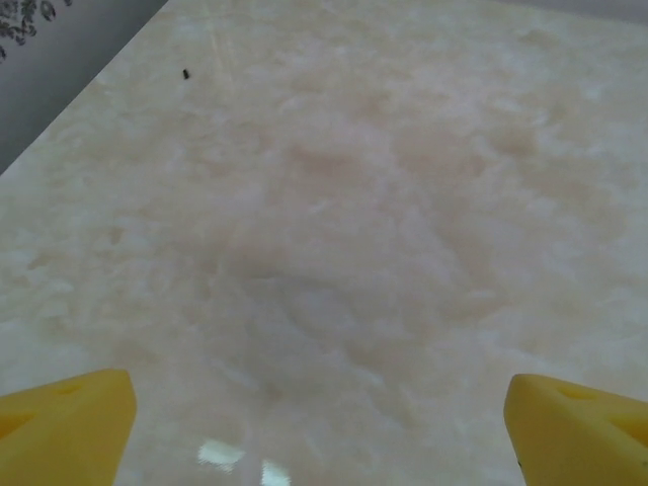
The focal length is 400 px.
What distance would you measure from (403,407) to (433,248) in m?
0.101

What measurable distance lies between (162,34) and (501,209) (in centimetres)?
34.0

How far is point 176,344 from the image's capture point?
22.3 centimetres

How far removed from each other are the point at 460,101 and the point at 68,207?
1.015 feet

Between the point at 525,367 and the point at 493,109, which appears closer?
the point at 525,367

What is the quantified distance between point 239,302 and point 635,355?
22.7cm

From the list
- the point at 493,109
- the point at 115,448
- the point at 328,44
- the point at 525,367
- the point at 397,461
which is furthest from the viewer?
the point at 328,44

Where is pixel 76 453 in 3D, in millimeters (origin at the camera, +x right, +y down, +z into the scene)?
(-45, 38, 73)

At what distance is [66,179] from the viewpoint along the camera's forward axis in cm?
28.3

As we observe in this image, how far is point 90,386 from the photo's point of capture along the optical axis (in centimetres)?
8.0

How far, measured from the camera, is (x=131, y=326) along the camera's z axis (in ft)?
0.748

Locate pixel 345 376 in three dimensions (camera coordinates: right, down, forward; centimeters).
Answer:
(1.5, 7.0, 21.5)

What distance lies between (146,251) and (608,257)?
296 mm

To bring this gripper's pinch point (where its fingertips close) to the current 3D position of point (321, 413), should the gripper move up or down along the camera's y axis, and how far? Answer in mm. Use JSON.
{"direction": "down", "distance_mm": 52}

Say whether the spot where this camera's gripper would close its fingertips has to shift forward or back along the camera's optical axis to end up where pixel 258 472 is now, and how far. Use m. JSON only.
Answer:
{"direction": "forward", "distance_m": 0.098}

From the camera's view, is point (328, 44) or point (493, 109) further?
point (328, 44)

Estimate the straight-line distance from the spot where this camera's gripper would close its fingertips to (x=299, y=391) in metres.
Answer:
0.125

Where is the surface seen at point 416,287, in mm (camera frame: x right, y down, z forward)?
(60, 25, 242)

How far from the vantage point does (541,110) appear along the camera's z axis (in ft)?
1.064

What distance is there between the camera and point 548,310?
0.235 meters

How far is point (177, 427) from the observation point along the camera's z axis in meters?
0.201

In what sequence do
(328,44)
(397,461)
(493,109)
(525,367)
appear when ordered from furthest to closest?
(328,44) > (493,109) > (525,367) > (397,461)

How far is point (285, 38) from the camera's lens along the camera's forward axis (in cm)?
37.2

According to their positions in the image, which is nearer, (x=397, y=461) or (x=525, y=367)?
(x=397, y=461)

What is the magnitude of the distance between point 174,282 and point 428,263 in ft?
0.516

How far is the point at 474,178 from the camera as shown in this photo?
28.6 cm

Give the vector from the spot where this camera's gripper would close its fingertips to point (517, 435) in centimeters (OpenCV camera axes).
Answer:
(4.4, 0.8, -0.5)
